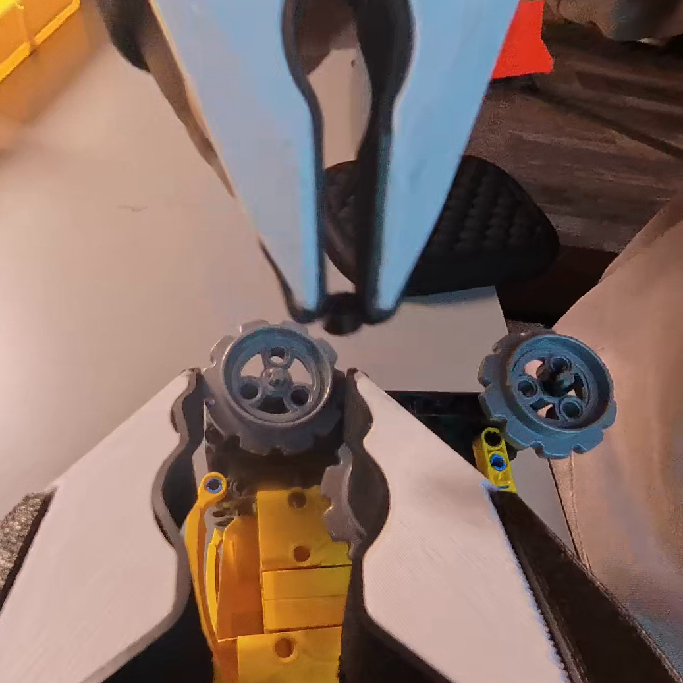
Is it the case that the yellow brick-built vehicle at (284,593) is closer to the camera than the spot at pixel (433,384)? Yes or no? Yes.
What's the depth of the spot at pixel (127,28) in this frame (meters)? Approx. 0.120 meters.
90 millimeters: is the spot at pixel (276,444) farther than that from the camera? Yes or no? Yes.
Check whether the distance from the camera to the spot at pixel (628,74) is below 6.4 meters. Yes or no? Yes.
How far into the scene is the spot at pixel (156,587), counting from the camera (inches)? Approx. 2.7 inches.
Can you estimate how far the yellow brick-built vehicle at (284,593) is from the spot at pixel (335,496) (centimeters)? Approx. 3.0 centimeters.
